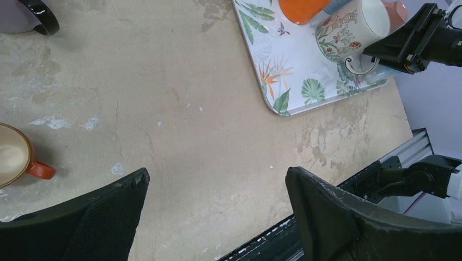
Measured from the camera, is the leaf-print tray at x=305, y=81 closer or farther than the handle at x=43, y=171? -> farther
if the gripper shifts left, is it moving away from the leaf-print tray at x=305, y=81? -> yes
in this photo, which way does the handle at x=43, y=171 have to slide to end up at the leaf-print tray at x=305, y=81: right or left? -> right
The leaf-print tray at x=305, y=81 stays where it is. Does the handle at x=43, y=171 need to move up or down in the image to get there? -> up
